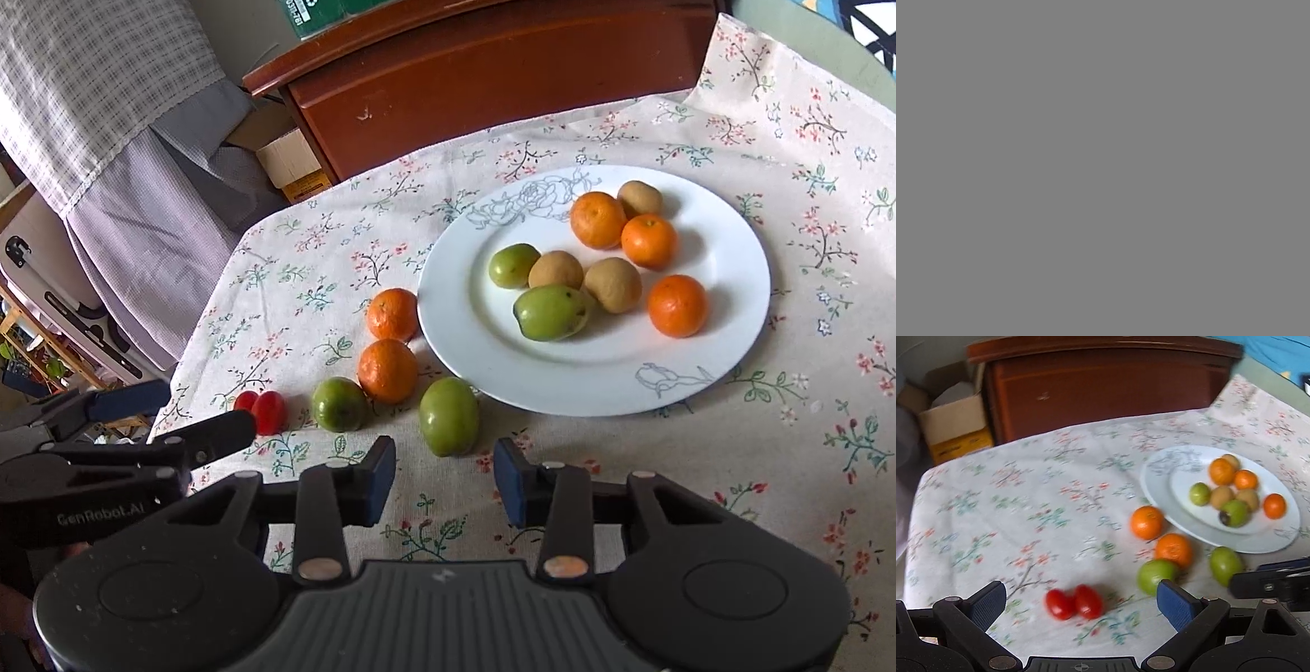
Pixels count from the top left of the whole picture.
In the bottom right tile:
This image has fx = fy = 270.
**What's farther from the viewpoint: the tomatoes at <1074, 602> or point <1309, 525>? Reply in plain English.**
Point <1309, 525> is the farther one.

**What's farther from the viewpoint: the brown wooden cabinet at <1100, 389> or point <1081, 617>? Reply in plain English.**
The brown wooden cabinet at <1100, 389> is the farther one.

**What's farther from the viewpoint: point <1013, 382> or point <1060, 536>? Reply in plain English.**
Point <1013, 382> is the farther one.

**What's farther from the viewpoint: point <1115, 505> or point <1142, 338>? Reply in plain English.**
Point <1142, 338> is the farther one.

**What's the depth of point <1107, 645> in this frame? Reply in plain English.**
170 mm, roughly.

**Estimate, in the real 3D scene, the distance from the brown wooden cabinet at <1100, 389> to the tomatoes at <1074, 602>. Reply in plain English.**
Somewhere around 325 mm.

